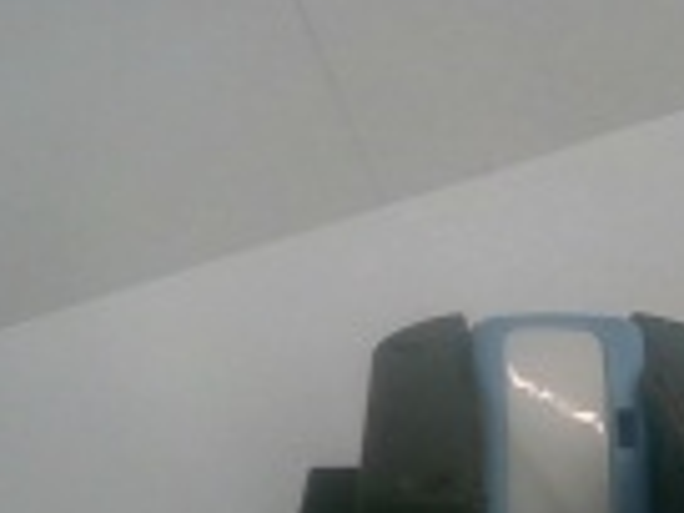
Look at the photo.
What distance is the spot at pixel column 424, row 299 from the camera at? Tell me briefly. I'd estimate 14.9 cm.
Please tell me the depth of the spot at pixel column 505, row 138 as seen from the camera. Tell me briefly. Approximately 16.1 cm.
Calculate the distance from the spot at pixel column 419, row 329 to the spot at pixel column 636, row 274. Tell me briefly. Straight line: 5.9 cm.
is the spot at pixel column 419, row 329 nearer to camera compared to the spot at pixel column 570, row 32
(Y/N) Y
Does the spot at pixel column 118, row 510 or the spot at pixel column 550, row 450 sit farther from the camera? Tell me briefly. The farther one is the spot at pixel column 118, row 510.
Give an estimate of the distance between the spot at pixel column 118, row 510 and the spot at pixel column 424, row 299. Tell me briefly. Somewhere around 4.8 cm.
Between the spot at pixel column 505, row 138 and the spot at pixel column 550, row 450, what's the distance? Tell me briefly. Approximately 8.1 cm.
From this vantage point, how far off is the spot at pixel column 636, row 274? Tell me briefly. It's roughly 14.9 cm from the lens.
